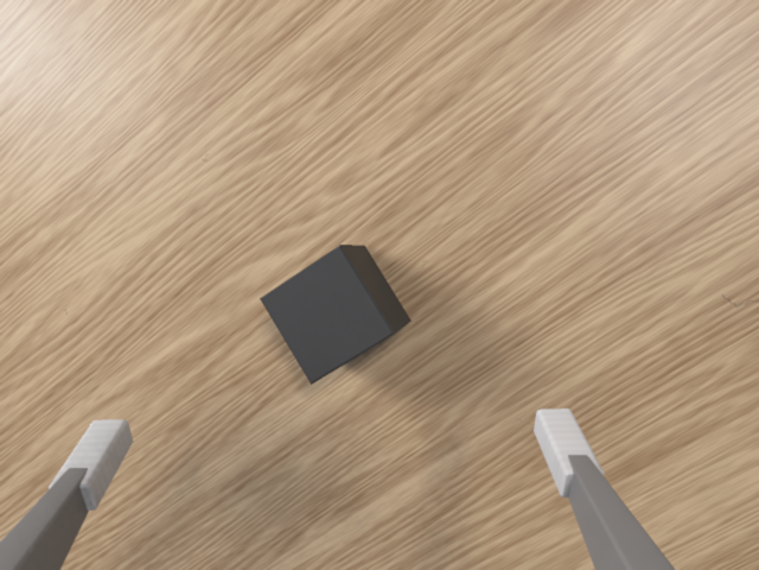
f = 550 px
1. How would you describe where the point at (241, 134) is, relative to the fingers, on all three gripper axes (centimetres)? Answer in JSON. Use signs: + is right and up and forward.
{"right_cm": -5.1, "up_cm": 4.7, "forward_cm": 15.8}
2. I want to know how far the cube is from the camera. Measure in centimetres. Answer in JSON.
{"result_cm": 21.8}
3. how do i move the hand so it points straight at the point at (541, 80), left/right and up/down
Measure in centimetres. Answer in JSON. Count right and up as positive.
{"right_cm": 8.5, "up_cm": 7.4}
